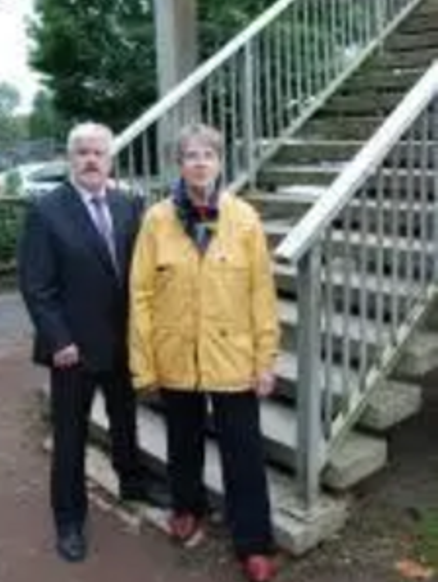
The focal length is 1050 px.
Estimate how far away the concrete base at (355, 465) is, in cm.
442.2
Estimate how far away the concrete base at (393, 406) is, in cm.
457.0
